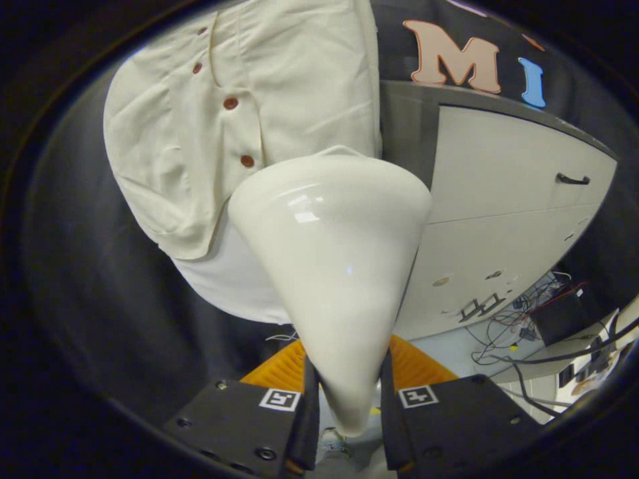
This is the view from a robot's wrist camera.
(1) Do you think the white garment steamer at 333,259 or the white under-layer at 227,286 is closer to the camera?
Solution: Between the white garment steamer at 333,259 and the white under-layer at 227,286, the one more in the foreground is the white garment steamer.
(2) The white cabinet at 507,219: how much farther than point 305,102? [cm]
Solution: From the viewpoint, the white cabinet at 507,219 is farther than point 305,102 by approximately 3.0 centimeters.
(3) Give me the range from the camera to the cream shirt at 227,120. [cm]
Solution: The cream shirt at 227,120 has a depth from the camera of 15.6 centimeters.
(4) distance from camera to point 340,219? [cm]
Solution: Along the camera's viewing axis, point 340,219 is 10.3 centimeters out.
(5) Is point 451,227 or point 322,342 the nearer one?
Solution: Between point 322,342 and point 451,227, the nearer to the camera turns out to be point 322,342.
